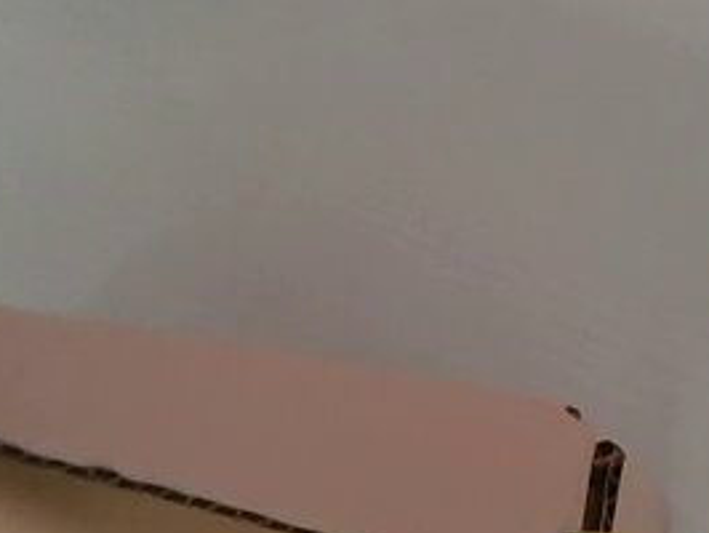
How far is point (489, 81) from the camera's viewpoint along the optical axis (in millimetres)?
235

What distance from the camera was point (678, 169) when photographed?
0.711 ft

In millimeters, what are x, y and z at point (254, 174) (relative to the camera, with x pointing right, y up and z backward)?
(-22, 22, -250)

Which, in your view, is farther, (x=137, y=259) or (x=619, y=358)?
(x=137, y=259)

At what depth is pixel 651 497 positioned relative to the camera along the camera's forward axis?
20.5cm

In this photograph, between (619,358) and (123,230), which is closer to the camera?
(619,358)

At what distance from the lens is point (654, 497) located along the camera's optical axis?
0.205 meters

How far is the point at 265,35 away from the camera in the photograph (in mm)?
257

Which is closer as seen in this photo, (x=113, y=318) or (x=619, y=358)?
(x=619, y=358)

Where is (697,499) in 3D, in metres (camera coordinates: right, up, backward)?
(0.068, -0.047, -0.203)

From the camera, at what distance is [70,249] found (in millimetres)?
262

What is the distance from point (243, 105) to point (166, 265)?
4.2cm

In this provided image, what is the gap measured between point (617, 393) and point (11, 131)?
0.163 metres

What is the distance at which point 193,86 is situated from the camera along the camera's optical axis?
10.24 inches

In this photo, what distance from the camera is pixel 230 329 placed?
0.244 meters

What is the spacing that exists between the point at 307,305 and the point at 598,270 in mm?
65

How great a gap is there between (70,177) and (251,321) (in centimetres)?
6.1

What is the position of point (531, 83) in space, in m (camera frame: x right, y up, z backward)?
(0.040, 0.041, -0.232)

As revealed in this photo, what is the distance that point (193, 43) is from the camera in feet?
0.862

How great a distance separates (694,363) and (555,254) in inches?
1.48

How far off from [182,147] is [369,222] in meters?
0.051
